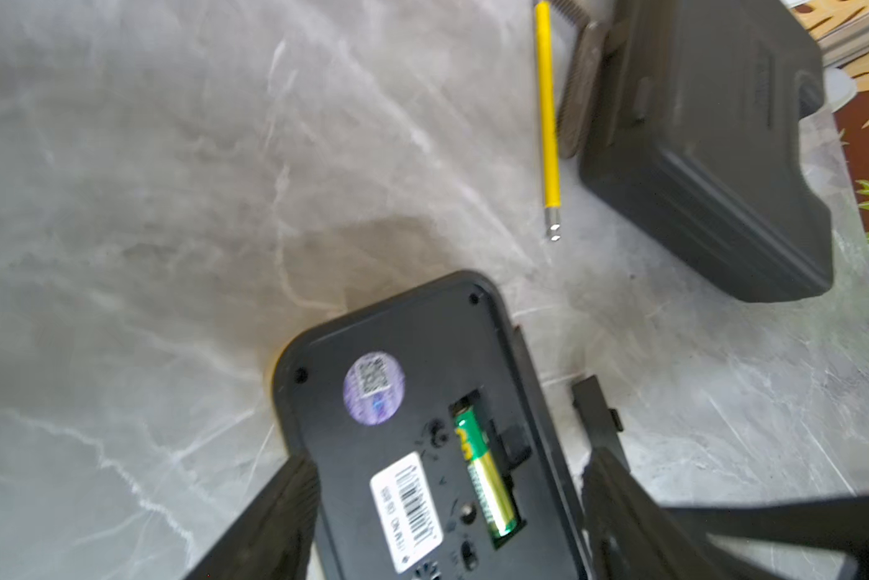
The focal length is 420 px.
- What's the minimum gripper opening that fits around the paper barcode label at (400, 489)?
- 20 millimeters
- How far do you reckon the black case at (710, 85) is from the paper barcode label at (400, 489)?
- 277 millimeters
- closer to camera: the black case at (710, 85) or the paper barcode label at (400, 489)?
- the paper barcode label
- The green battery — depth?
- 168 millimeters
